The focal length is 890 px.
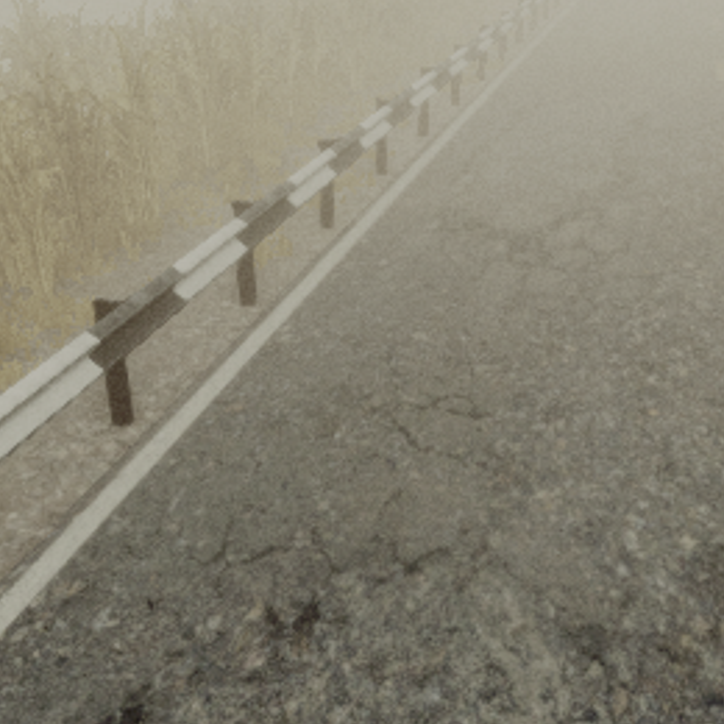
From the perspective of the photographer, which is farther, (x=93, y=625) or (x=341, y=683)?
(x=93, y=625)

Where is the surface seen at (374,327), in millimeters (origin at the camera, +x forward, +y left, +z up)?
(6899, -97, 264)

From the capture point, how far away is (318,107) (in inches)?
517

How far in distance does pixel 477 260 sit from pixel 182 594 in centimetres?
466

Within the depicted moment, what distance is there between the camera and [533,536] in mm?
4616

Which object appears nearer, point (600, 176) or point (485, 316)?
point (485, 316)

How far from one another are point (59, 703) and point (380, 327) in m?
3.84

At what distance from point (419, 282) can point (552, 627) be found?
4091 mm

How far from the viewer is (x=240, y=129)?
36.3ft

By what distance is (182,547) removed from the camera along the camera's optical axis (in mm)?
4653

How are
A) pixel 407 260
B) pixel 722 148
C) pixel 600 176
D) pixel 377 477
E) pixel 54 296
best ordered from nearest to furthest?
pixel 377 477 < pixel 54 296 < pixel 407 260 < pixel 600 176 < pixel 722 148

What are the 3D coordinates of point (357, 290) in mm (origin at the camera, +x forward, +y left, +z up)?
(7558, 35, 595)

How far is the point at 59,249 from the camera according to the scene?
8036mm

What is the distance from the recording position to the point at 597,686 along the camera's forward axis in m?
3.74

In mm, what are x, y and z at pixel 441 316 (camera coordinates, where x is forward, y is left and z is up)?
(7035, -626, 357)

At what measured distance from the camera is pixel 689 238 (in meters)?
8.42

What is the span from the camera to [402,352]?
6508mm

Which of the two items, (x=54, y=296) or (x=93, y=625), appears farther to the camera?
(x=54, y=296)

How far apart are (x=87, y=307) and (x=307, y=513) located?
3395 mm

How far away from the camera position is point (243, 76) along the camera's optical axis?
11.1 metres

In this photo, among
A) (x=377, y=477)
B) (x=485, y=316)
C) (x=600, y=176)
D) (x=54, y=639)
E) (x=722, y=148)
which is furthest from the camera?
(x=722, y=148)

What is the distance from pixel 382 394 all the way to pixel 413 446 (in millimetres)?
679

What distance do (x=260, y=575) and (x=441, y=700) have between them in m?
1.17
